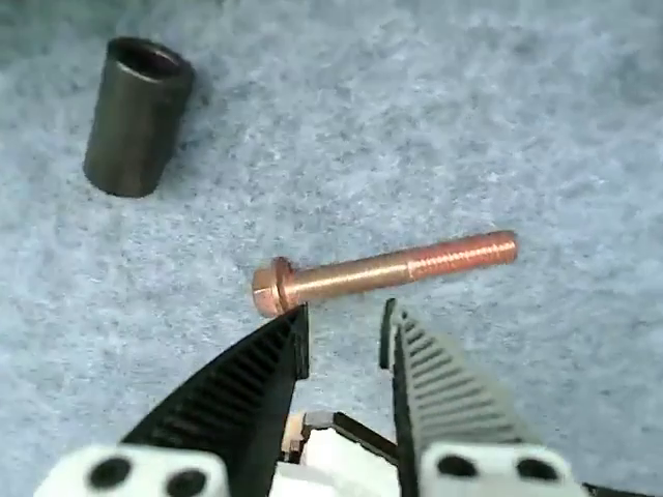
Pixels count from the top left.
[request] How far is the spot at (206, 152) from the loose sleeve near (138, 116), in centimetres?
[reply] 2.0 cm
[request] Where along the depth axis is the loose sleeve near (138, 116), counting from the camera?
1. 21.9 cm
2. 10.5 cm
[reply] 2
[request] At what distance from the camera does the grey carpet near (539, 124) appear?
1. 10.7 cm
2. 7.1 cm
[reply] 1
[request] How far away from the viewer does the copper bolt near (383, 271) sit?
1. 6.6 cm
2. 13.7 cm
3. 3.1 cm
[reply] 2
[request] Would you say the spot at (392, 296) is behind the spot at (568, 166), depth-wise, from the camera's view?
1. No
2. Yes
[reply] 2
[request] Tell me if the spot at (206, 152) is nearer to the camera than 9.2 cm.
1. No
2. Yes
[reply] 1
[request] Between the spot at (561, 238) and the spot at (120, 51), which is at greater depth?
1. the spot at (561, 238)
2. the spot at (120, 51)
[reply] 1
